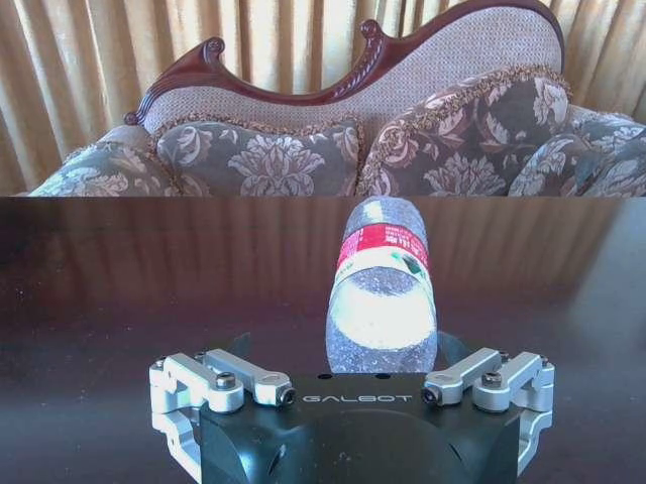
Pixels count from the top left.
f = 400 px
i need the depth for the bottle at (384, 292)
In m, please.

0.227 meters

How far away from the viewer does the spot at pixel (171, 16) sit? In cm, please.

179.9 centimeters

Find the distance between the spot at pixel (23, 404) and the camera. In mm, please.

212 millimeters

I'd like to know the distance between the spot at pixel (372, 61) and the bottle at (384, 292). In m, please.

1.480 meters

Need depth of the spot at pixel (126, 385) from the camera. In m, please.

0.226 meters

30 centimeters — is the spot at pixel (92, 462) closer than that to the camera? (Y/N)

Y

